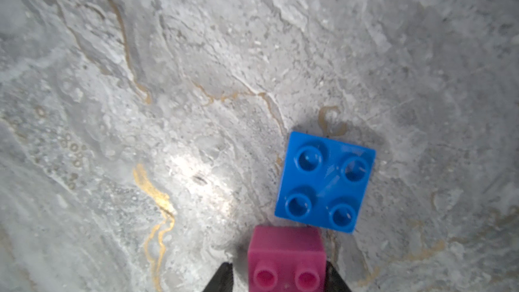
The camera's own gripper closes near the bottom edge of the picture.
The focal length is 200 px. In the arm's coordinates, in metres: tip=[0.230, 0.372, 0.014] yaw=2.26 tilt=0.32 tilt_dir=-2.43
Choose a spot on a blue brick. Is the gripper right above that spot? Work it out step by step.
Blue brick: pixel (325, 182)
Where the gripper would land: (278, 274)
Error right in the picture ≈ 0.018 m
Error up in the picture ≈ 0.044 m
Picture right, in the arm's axes = (cos(yaw), sin(yaw)) = (cos(2.26), sin(2.26)) = (-0.636, 0.772)
Picture up, in the arm's axes = (-sin(yaw), cos(yaw)) = (-0.772, -0.636)
Move = error right · picture right + error up · picture up = 0.018 · (-0.636, 0.772) + 0.044 · (-0.772, -0.636) = (-0.045, -0.014) m
New position = tip + move = (0.230, 0.372) + (-0.045, -0.014) = (0.185, 0.358) m
Distance to move = √((-0.045)² + (-0.014)²) = 0.047 m
Lined up (within 0.02 m)? 0.047 ≥ 0.02, so no
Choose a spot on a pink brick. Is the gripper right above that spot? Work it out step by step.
Pink brick: pixel (286, 282)
Where the gripper would land: (278, 274)
Error right in the picture ≈ 0.003 m
Error up in the picture ≈ 0.007 m (as if seen from straight overhead; perspective puts the point's pixel below the landing spot)
Picture right, in the arm's axes = (cos(yaw), sin(yaw)) = (cos(2.26), sin(2.26)) = (-0.636, 0.772)
Picture up, in the arm's axes = (-sin(yaw), cos(yaw)) = (-0.772, -0.636)
Move = error right · picture right + error up · picture up = 0.003 · (-0.636, 0.772) + 0.007 · (-0.772, -0.636) = (-0.007, -0.002) m
New position = tip + move = (0.230, 0.372) + (-0.007, -0.002) = (0.223, 0.370) m
Distance to move = √((-0.007)² + (-0.002)²) = 0.007 m
Lined up (within 0.02 m)? 0.007 < 0.02, so yes
